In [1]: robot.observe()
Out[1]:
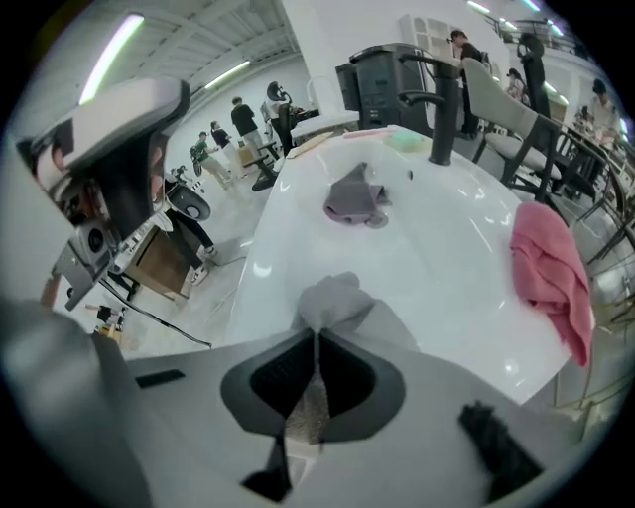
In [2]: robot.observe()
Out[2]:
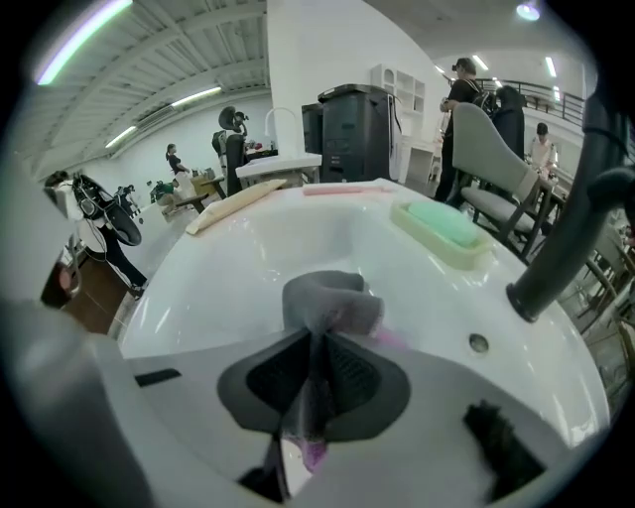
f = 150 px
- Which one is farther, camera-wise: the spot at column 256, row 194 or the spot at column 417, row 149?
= spot at column 417, row 149
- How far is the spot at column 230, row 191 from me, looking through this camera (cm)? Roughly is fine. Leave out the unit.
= 92
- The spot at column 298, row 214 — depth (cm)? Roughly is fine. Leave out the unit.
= 23
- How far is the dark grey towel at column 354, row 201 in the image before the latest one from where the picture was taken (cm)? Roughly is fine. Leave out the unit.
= 35
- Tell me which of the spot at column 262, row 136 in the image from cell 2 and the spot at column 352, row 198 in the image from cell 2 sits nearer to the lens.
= spot at column 352, row 198 in the image from cell 2
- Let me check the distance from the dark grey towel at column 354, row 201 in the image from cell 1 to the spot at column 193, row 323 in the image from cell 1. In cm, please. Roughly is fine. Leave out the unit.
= 175
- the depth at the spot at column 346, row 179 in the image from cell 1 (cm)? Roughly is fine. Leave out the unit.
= 42
